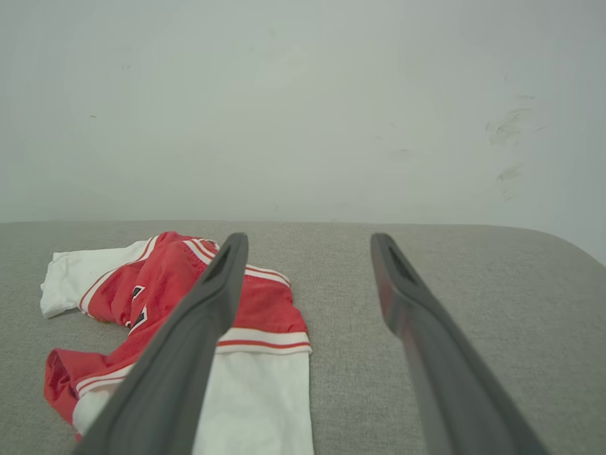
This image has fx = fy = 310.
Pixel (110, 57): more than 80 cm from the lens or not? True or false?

False.

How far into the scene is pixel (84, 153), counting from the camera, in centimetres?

69.0 cm.

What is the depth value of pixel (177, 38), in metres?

0.565 m.

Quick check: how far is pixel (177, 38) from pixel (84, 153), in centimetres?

34.1 cm.

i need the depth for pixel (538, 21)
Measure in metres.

0.489 m.

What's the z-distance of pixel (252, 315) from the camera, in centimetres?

24.9 cm.

